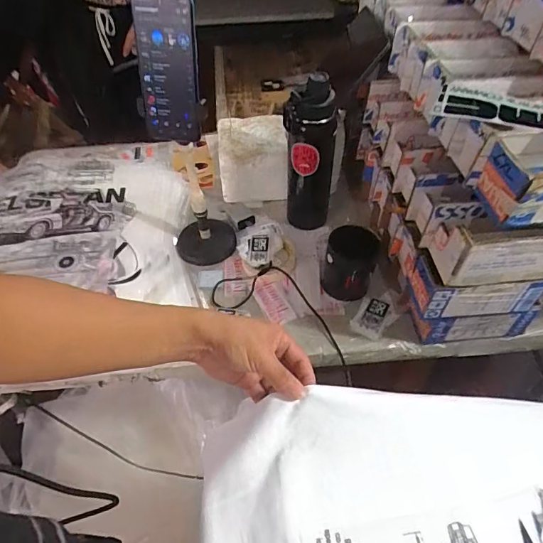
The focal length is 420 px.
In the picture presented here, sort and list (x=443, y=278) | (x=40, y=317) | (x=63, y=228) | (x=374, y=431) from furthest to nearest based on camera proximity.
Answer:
1. (x=63, y=228)
2. (x=443, y=278)
3. (x=374, y=431)
4. (x=40, y=317)

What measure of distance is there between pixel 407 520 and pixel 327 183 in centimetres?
56.8

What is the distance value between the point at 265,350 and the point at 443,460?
0.199 m

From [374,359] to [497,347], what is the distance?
19.7cm

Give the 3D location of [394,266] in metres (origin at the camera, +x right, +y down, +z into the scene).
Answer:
(0.207, -0.009, 0.710)

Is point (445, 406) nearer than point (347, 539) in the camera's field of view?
No

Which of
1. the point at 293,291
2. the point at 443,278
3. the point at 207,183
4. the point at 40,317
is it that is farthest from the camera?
the point at 207,183

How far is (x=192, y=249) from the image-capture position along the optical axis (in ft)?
2.531

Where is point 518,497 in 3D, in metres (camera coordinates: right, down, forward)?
(0.224, 0.206, 0.381)

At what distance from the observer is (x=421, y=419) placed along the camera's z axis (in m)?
0.416

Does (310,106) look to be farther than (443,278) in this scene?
Yes

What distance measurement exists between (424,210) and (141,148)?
713mm

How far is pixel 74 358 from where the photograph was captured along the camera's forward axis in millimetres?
372

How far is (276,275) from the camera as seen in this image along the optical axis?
0.716 meters

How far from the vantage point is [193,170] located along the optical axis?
3.096 feet

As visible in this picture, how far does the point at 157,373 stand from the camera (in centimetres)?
62.8

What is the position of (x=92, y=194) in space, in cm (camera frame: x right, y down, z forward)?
(-37.4, -16.1, 87.4)

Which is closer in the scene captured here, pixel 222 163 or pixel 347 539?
pixel 347 539

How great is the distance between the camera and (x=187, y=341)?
414 millimetres

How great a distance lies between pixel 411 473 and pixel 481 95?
0.400 meters

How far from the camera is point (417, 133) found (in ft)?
2.023

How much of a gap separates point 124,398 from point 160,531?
12.35 inches

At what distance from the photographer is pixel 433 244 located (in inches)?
20.56
